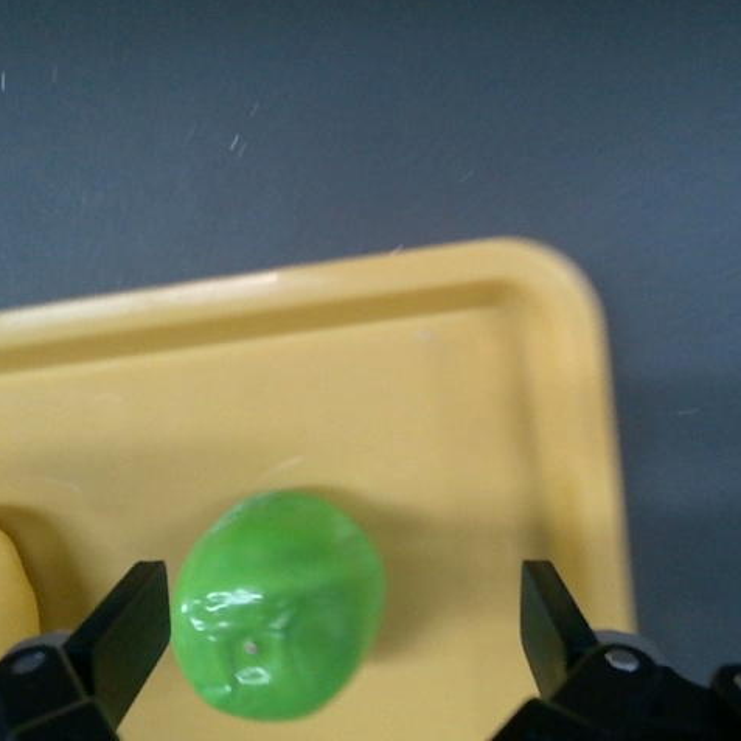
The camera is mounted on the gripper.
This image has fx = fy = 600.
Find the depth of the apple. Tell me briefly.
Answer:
Somewhere near 18.9 centimetres.
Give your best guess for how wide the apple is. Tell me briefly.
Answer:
Close to 6.9 centimetres.
